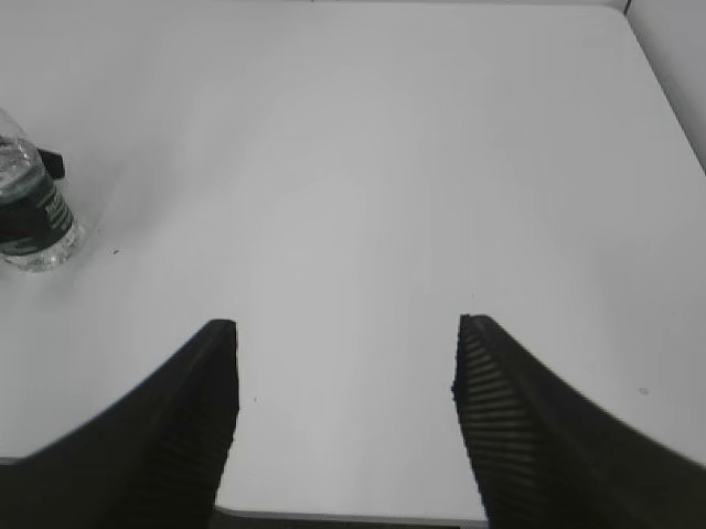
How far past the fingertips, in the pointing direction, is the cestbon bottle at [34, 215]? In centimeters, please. 26.5
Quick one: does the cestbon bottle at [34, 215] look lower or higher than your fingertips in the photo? higher
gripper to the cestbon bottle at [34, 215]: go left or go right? left
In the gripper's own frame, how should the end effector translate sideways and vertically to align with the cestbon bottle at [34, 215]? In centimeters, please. 21.8 to the left; 6.7 down
